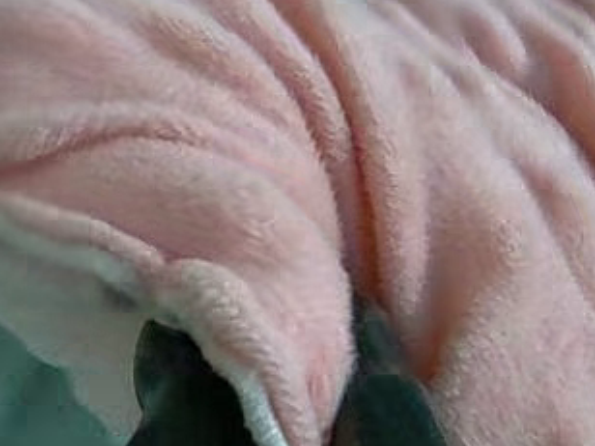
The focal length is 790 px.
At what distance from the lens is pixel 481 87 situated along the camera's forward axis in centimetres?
14.0

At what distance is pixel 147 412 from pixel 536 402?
0.167ft

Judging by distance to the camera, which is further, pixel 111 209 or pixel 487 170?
pixel 487 170

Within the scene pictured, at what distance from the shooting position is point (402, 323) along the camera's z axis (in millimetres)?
100

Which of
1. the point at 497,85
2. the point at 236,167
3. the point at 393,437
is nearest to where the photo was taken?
the point at 393,437

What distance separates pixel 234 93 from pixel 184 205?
0.030 m

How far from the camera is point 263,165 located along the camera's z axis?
3.83 inches

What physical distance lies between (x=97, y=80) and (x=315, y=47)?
0.115 ft

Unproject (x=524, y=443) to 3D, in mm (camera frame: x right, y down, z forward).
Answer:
(26, 25, 92)

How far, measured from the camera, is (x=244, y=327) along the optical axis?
0.220 feet

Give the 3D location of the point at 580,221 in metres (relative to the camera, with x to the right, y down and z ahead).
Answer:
(0.043, 0.000, 0.125)

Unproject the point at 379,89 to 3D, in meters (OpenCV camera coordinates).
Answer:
(0.012, -0.019, 0.118)

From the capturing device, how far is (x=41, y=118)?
96mm

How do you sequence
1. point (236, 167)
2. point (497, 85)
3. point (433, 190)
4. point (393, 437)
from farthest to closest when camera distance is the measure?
point (497, 85) > point (433, 190) > point (236, 167) > point (393, 437)

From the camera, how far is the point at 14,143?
0.094 meters

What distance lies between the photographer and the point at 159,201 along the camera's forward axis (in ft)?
0.274

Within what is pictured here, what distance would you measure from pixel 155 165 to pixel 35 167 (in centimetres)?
1.6

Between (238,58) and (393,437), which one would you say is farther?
(238,58)

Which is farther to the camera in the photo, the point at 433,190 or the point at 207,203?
the point at 433,190

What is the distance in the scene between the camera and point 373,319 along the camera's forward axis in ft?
0.270

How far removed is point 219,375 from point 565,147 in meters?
0.090

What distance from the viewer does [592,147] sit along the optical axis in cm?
14.2
